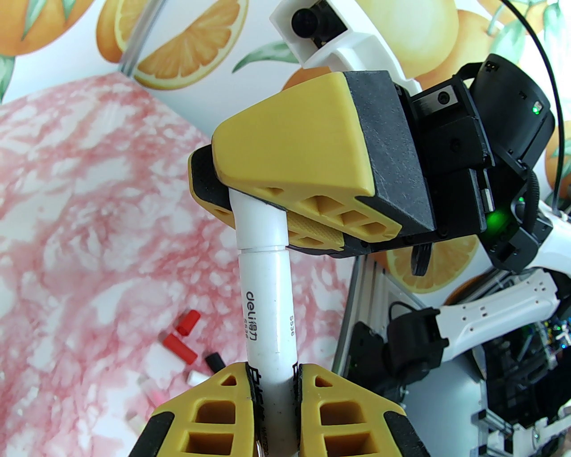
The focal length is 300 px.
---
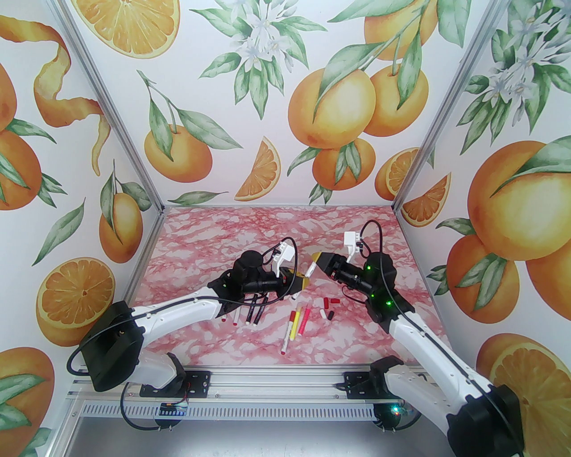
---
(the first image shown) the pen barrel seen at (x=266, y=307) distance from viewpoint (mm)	79
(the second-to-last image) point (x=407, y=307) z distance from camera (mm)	623
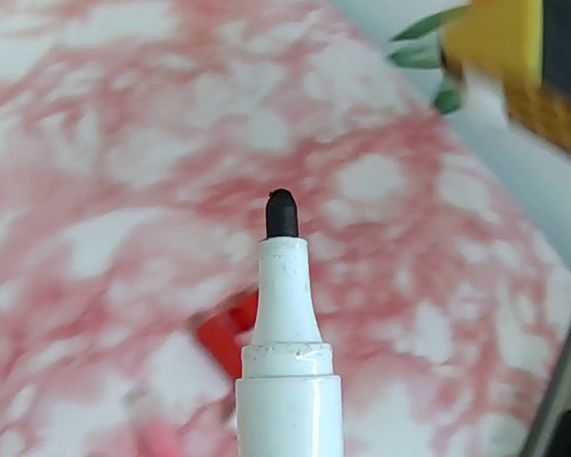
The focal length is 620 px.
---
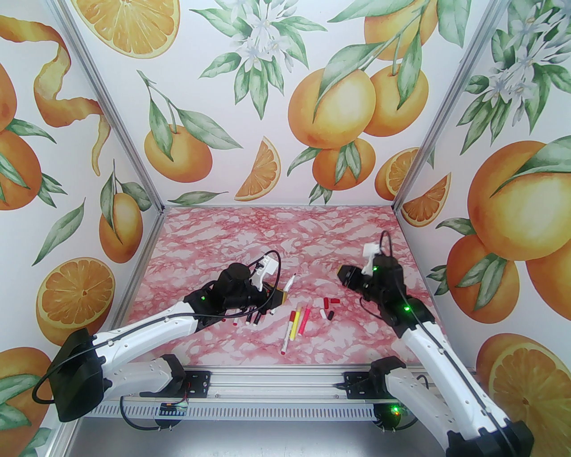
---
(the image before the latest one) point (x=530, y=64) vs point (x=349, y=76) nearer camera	point (x=530, y=64)
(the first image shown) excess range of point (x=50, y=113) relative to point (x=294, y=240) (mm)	244
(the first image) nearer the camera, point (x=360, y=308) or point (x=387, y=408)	point (x=387, y=408)
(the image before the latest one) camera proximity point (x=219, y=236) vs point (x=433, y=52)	point (x=219, y=236)
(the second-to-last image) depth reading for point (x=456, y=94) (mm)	633
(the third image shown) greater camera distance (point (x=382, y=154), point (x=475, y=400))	point (x=382, y=154)
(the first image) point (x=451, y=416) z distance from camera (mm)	456
